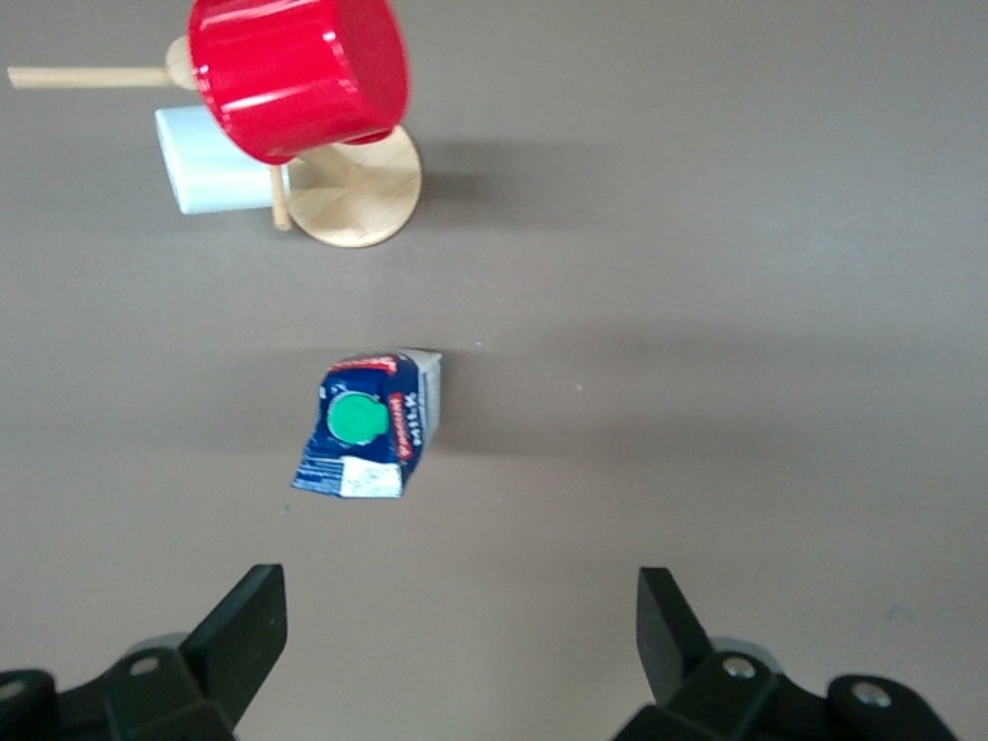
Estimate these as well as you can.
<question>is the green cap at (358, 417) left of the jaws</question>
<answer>Yes</answer>
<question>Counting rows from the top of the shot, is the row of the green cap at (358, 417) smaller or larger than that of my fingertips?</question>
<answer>The row number is smaller for the green cap at (358, 417).</answer>
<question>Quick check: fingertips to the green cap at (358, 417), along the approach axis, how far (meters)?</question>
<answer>Close to 0.211m.</answer>
